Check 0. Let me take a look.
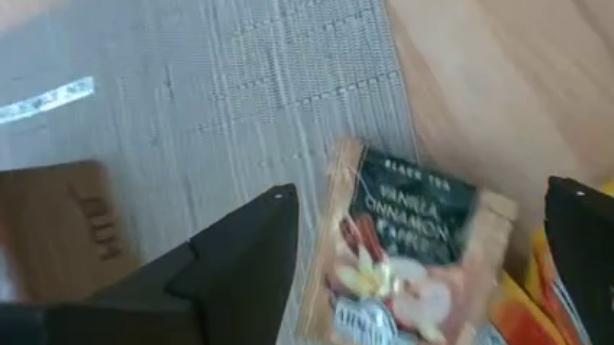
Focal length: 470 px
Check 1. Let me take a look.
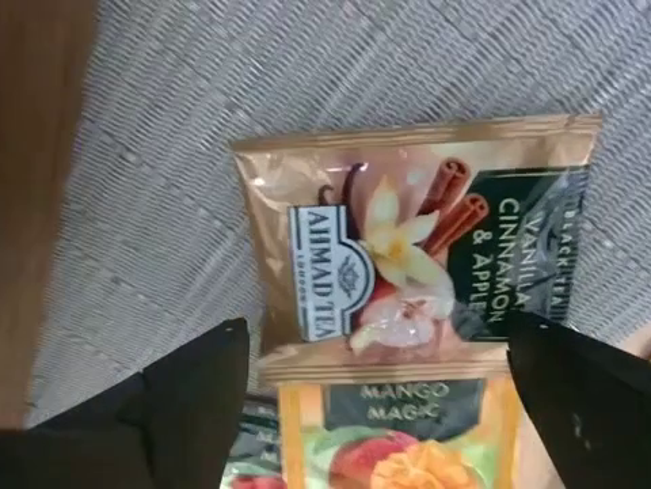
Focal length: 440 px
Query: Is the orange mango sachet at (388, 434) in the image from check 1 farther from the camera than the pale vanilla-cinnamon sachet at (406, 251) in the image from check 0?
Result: nope
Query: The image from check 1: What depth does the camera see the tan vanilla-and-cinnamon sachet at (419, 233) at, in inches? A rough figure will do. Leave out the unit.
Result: 4
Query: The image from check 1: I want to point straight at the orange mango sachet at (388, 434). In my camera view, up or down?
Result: down
